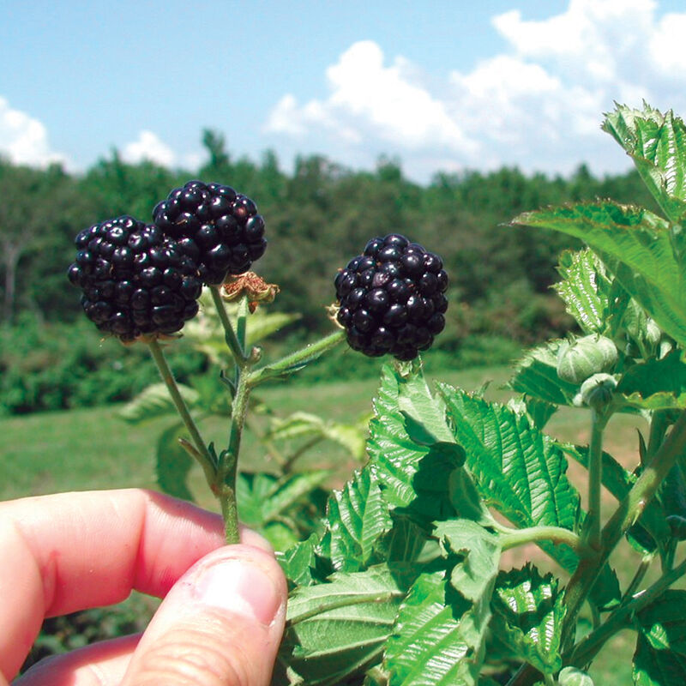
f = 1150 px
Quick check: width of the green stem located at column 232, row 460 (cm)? 0.3
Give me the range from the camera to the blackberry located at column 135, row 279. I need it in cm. 20.5
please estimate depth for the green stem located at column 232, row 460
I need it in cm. 19.9
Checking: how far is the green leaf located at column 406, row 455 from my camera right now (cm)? 19.7
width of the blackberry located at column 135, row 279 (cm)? 2.0
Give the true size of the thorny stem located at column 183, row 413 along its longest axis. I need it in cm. 2.8
